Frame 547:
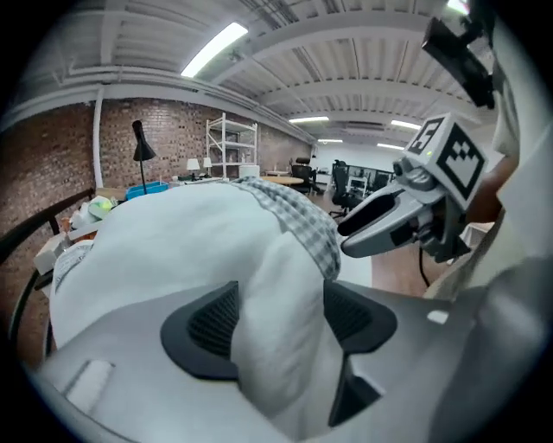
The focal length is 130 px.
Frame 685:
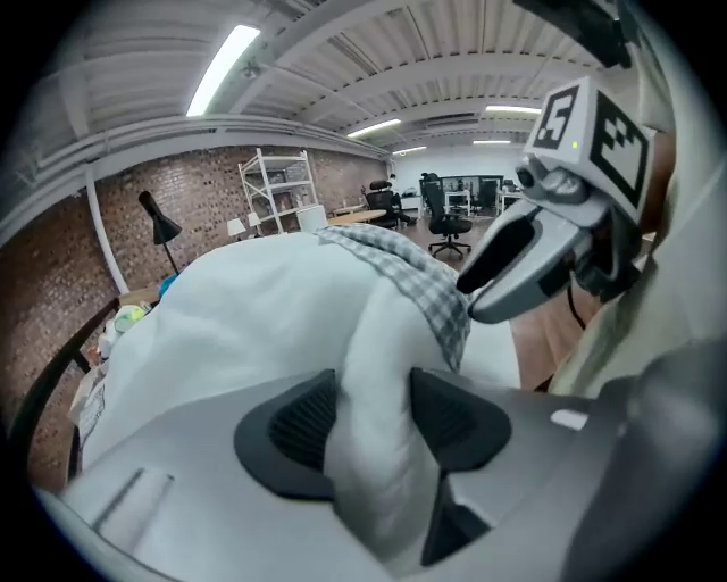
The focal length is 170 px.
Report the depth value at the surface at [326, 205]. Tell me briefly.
Its depth is about 387 cm.
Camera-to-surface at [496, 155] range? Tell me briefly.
The camera is 389 cm from the surface at [496, 155].
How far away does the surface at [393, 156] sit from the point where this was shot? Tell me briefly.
Roughly 535 cm.
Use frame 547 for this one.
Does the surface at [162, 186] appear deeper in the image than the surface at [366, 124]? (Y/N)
N.
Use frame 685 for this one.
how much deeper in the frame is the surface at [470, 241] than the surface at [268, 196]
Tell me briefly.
The surface at [470, 241] is 63 cm farther back.
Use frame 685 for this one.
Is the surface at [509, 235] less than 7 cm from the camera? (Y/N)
N.
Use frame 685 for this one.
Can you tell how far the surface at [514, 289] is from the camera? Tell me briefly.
About 10 cm from the camera.
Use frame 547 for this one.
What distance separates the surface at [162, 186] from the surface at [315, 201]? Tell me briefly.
~365 cm
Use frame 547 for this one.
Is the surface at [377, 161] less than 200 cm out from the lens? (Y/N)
N.
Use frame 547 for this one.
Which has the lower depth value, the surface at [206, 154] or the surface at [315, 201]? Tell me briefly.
I'd say the surface at [206, 154].
